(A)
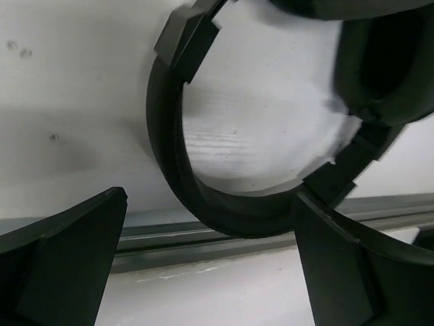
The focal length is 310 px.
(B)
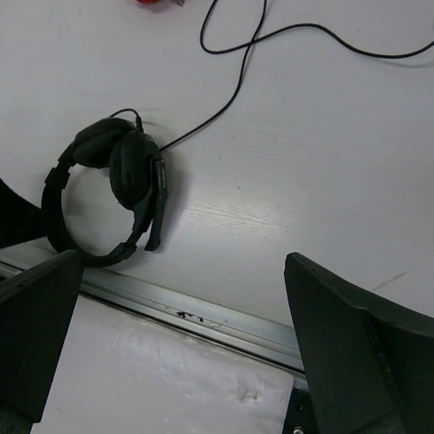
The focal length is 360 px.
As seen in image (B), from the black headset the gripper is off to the right.
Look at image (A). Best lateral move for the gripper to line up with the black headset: right.
